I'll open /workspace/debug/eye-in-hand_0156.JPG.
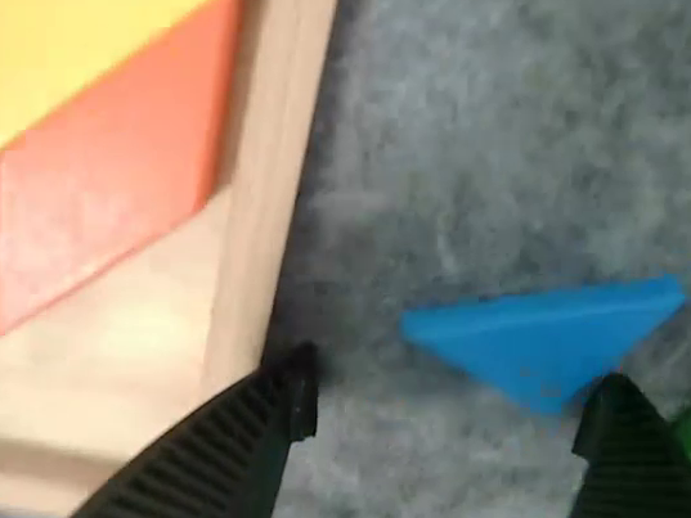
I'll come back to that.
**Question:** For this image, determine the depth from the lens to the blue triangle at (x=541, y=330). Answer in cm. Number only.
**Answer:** 10

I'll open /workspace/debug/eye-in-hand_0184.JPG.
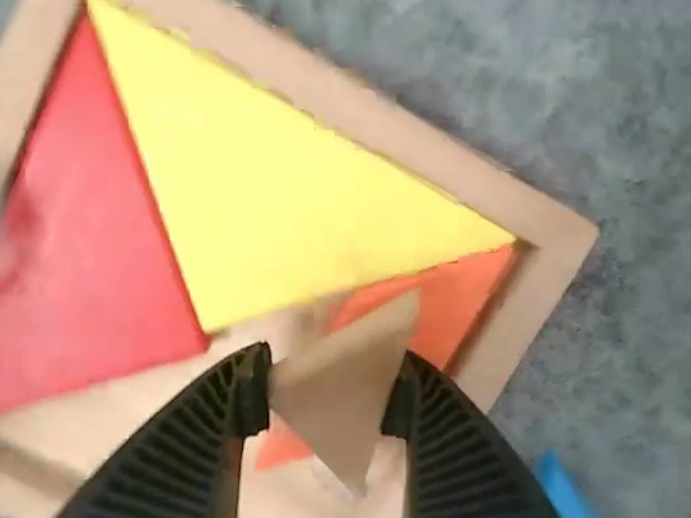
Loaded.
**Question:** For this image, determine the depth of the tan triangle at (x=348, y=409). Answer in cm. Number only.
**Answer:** 11

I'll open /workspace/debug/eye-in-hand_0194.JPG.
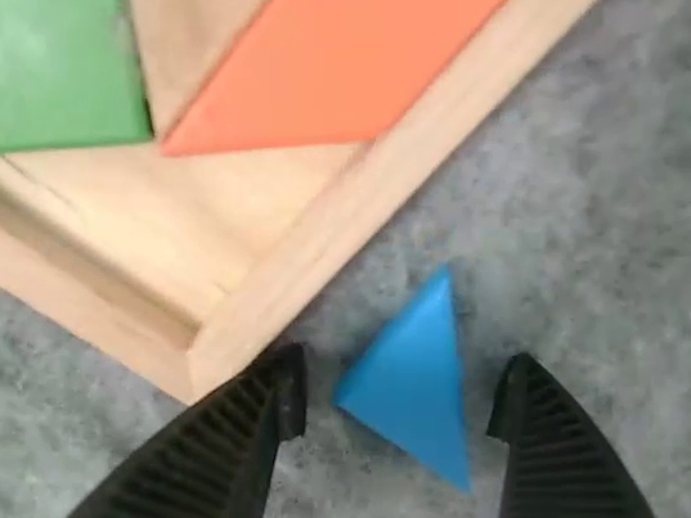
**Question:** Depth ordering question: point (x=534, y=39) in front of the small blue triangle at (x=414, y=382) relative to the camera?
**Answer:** Yes.

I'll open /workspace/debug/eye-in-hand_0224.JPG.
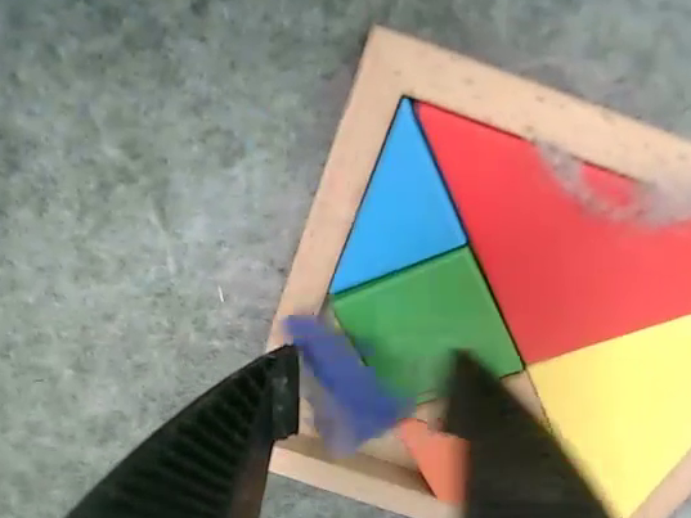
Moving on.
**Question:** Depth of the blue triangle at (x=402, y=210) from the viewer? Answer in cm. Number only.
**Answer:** 13

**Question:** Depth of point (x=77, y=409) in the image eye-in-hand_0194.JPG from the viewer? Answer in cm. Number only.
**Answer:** 12

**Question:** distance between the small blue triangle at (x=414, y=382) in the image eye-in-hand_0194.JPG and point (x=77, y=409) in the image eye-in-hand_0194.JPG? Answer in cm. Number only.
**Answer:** 7

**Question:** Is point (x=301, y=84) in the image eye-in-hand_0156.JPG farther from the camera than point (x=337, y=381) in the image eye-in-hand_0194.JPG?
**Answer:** No.

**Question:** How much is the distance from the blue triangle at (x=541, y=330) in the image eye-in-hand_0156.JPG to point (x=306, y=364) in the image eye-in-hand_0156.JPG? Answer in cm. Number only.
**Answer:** 4

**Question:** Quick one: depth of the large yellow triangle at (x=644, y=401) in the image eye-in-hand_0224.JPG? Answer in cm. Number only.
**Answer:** 14

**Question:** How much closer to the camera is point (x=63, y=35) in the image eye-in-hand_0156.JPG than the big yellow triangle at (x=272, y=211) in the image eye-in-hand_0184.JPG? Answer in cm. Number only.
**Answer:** 3

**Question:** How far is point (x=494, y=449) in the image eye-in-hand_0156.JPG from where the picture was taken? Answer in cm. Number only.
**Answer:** 12

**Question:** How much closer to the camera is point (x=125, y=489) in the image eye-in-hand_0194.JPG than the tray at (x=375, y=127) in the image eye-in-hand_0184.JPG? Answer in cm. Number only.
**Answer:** 3

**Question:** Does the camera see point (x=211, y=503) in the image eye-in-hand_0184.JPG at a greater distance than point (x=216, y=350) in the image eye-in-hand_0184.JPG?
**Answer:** No.

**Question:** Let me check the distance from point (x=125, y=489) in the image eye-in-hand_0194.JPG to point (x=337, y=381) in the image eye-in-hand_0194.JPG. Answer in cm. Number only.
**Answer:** 5

